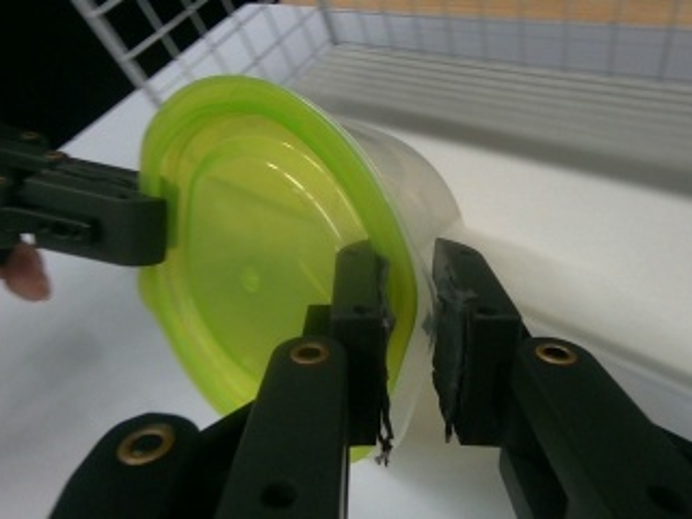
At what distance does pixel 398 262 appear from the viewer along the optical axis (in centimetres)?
10.5

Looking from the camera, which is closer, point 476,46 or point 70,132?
point 476,46

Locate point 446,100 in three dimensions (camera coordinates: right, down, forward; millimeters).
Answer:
(62, -98, 287)

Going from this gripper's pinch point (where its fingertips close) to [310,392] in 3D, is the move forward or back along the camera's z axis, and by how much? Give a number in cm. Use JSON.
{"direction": "back", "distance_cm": 5.1}

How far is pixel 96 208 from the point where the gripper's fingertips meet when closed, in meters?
0.092

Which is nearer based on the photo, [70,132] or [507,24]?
[507,24]

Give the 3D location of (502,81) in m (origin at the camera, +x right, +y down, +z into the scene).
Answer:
(0.095, -0.108, 0.282)

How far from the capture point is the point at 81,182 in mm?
156

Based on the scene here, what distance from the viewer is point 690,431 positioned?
0.514 feet

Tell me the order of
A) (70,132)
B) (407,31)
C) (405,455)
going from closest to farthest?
(405,455), (407,31), (70,132)

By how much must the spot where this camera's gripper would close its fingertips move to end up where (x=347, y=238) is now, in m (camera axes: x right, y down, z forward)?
(-0.011, -0.014, 0.006)

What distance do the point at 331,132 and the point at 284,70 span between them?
1.100 feet

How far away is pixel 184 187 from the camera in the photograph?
14.6 cm

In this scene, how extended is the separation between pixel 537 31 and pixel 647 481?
287 millimetres

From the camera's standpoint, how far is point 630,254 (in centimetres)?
18.8

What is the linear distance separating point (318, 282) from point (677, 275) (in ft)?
0.472

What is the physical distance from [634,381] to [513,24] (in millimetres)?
218

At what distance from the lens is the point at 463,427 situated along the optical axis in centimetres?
7.8

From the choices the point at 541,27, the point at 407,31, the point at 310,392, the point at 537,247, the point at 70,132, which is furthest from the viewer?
the point at 70,132

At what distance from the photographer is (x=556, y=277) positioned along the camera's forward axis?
0.632 ft

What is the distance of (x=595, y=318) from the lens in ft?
0.581

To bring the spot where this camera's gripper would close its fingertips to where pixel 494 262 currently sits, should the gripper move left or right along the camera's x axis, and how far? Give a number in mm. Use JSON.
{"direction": "right", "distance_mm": 54}

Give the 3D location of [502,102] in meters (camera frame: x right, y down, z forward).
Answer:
(0.091, -0.091, 0.270)

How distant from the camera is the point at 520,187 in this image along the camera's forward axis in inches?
8.97

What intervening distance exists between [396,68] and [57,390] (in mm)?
292

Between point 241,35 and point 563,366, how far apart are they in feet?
1.639
